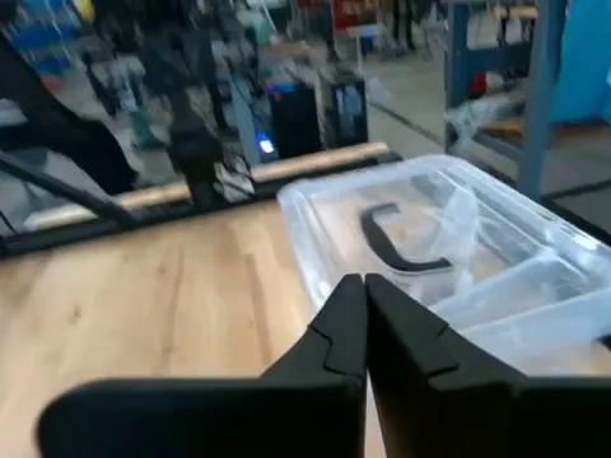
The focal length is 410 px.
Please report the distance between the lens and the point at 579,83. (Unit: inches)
About 55.9 in.
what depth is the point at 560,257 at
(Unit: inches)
Maybe 10.5 in.
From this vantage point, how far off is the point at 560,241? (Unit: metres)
Roughly 0.281 m from the viewpoint.
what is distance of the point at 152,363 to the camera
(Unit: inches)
Close to 17.7 in.
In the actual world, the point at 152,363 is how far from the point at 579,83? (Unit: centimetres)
Close to 164.3 cm.
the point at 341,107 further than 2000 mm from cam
Yes.
